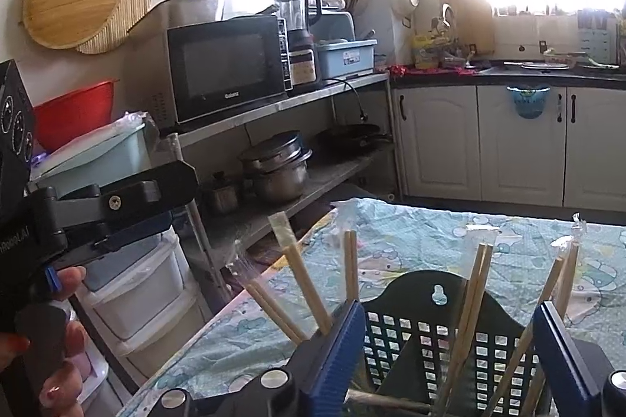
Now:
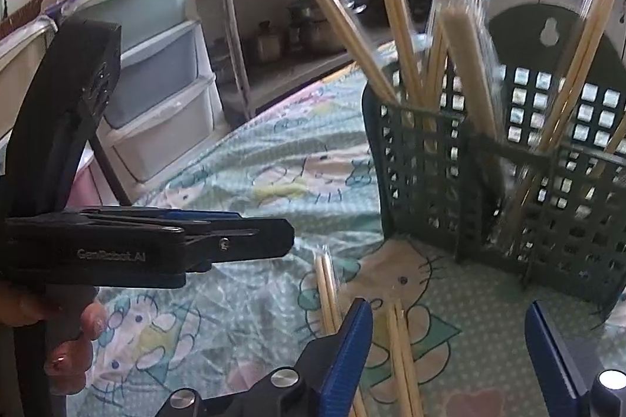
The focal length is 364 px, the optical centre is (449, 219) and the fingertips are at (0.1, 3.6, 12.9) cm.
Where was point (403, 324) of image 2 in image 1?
out of view
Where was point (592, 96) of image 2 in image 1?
[485, 339]
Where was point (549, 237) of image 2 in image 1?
out of view
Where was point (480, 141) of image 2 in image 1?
[388, 409]
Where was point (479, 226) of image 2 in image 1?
out of view
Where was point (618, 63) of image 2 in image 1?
[501, 312]
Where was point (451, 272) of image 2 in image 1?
out of view
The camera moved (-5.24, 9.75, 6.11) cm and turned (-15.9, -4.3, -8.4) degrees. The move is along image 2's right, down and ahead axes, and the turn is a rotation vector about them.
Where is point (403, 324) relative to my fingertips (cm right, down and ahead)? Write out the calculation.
Same point in image 1: out of view, so can't triangulate
Depth ≈ 21.1 cm
Right of the camera ≈ -2.7 cm
Down from the camera ≈ 6.3 cm
Offset = (right, down, depth) - fingertips = (-2.7, 6.3, 21.1) - (0.1, 3.6, 12.9) = (-2.8, 2.7, 8.2) cm
Is that point where the fingertips would close? no
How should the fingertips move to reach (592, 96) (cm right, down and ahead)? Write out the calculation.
Same point in image 1: (485, 339)
Lens distortion: too large to triangulate
Depth ≈ 20.9 cm
Right of the camera ≈ 9.2 cm
Down from the camera ≈ -7.9 cm
Offset = (right, down, depth) - fingertips = (9.2, -7.9, 20.9) - (0.1, 3.6, 12.9) = (9.1, -11.5, 8.0) cm
Is that point where the fingertips would close? no
